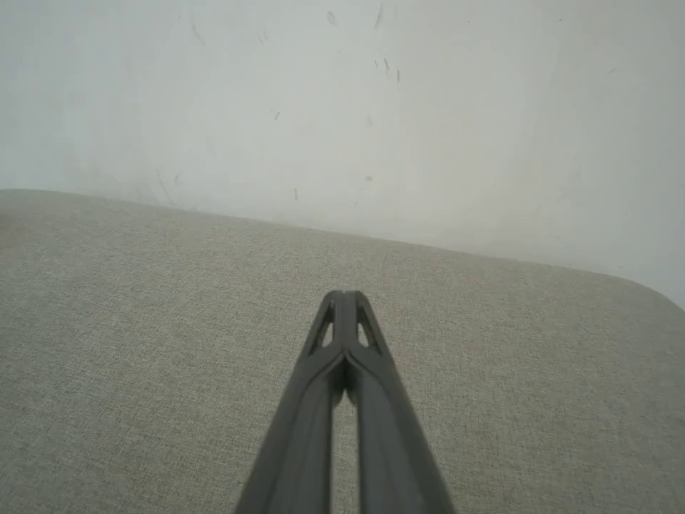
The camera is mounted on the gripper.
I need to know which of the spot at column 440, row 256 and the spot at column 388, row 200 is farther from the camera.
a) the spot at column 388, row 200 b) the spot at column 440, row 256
a
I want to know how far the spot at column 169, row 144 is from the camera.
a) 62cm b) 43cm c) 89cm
a
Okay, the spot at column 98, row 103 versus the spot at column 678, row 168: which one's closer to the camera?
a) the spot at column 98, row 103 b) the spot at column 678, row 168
b
